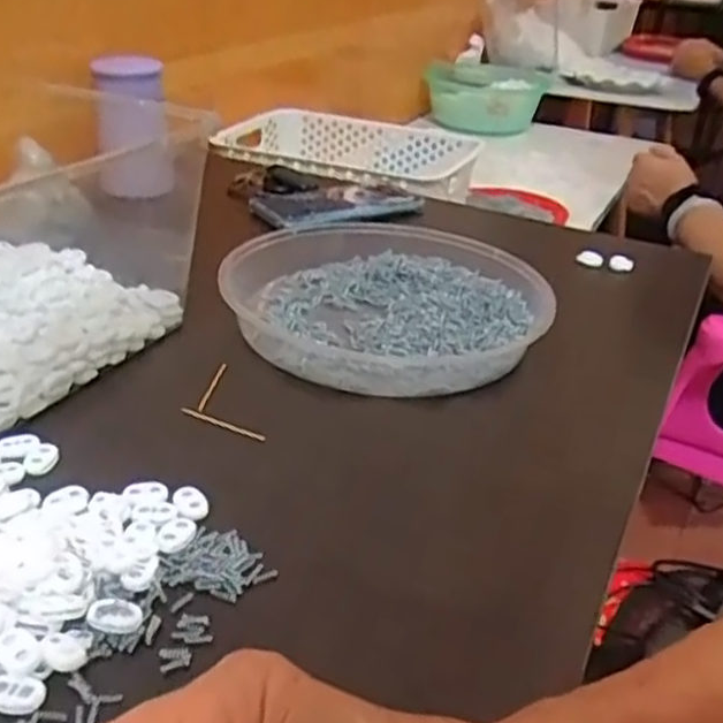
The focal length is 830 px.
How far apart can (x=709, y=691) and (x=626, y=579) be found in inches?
23.67

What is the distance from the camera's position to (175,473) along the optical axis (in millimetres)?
435

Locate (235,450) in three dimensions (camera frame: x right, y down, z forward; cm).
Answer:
(-7.1, 5.0, 46.6)

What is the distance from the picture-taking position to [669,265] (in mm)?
761

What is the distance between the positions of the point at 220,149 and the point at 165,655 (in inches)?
31.42

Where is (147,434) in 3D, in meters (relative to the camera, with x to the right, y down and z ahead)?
(-0.122, 0.042, 0.471)

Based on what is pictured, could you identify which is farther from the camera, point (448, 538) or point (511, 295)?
point (511, 295)

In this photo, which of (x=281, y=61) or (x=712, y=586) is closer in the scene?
(x=712, y=586)

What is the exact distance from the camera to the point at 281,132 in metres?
1.17

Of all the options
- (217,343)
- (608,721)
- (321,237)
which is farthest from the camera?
(321,237)

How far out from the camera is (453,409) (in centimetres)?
52.4

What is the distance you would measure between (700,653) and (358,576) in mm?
159

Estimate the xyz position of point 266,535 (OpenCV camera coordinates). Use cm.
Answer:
(-4.7, 8.5, 40.6)

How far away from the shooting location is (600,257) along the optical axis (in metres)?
0.75

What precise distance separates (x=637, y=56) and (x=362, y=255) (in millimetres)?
1958

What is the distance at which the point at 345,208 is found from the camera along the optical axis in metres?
0.81

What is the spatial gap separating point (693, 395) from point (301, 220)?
56.1 cm

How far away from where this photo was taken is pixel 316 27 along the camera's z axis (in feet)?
4.69

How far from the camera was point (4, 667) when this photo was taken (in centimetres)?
31.4

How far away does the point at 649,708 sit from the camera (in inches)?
9.93

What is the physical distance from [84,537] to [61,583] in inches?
1.26

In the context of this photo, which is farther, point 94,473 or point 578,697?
point 94,473

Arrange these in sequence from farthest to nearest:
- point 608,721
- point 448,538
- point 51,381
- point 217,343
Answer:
point 217,343 → point 51,381 → point 448,538 → point 608,721
